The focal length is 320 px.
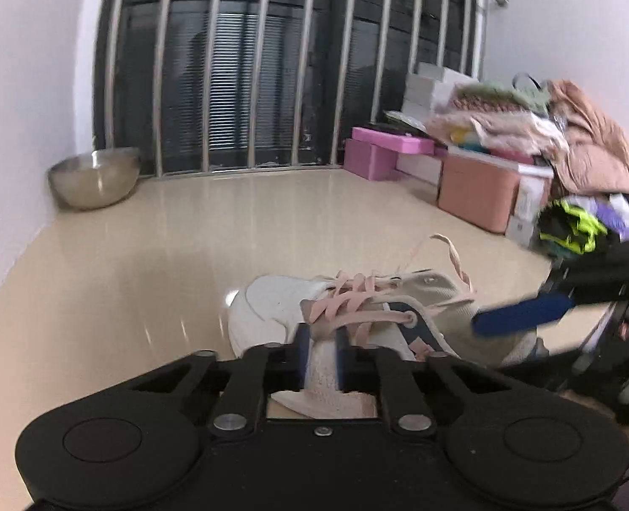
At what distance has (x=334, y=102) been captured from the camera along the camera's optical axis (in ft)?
2.79

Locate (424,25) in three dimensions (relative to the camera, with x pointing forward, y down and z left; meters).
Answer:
(0.822, -0.807, -0.376)

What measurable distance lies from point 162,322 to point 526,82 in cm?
124.3

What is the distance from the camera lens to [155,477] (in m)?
0.04

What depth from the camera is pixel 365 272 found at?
1.277ft

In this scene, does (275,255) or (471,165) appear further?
(471,165)

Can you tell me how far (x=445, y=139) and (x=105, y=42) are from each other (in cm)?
92.0

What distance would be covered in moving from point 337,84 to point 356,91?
0.268ft

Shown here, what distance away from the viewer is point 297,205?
2.002 ft

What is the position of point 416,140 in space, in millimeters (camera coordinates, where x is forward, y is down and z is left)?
(720, -290, -256)

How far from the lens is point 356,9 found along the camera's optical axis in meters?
0.74

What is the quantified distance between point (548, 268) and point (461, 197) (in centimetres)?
24.5

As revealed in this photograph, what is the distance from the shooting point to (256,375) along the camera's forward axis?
0.259ft

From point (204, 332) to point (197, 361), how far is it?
0.662ft

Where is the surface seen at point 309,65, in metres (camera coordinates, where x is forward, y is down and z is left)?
(0.815, -0.571, 0.020)

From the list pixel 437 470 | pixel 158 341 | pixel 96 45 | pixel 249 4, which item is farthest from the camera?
pixel 249 4

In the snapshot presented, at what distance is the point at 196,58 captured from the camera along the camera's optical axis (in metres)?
0.66

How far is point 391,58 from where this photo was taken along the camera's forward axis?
0.85m

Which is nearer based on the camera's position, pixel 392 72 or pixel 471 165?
pixel 471 165

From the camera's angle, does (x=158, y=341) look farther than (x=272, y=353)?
Yes

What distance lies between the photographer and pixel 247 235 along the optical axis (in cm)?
47.2

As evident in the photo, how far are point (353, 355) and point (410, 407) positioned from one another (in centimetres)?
3.6

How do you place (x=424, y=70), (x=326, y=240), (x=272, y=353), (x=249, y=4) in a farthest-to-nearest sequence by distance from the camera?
(x=424, y=70) → (x=249, y=4) → (x=326, y=240) → (x=272, y=353)
